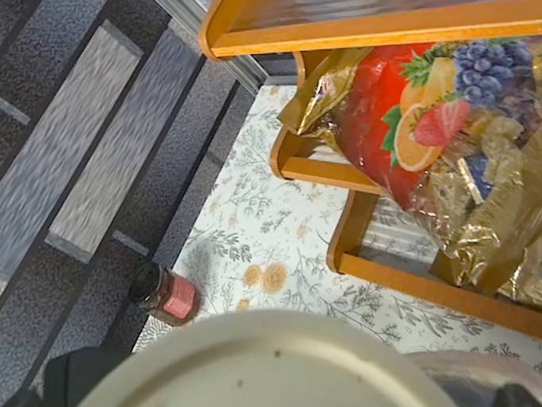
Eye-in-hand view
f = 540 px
- camera to the point at 141,41 distance pls
I need it in mm.
- 824 millimetres
- Out of the point at 373,40 and the point at 340,155, which one is the farther away?
- the point at 340,155
- Say the depth of the point at 241,389. I need it in mm.
- 87 millimetres
- How far back from the lens is the point at 288,164? I need it in mm.
- 543 millimetres
- Distance of the point at 290,404 from the lens? I need it in mm.
- 86 millimetres
